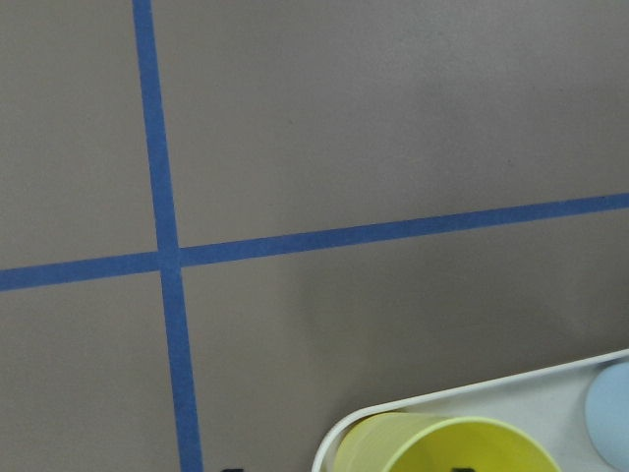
From where the picture was taken, the spot at column 38, row 319 is about 21 cm away.
The z-distance from the camera to the spot at column 526, row 401 is 25 cm.
The range from the camera to the spot at column 20, row 329 is 21 cm.
In this image, the depth of the spot at column 264, row 29 is roughly 27 cm.
The depth of the spot at column 356, row 212 is 25 cm.
Measured from the camera, the spot at column 122, row 210 is 23 cm away.
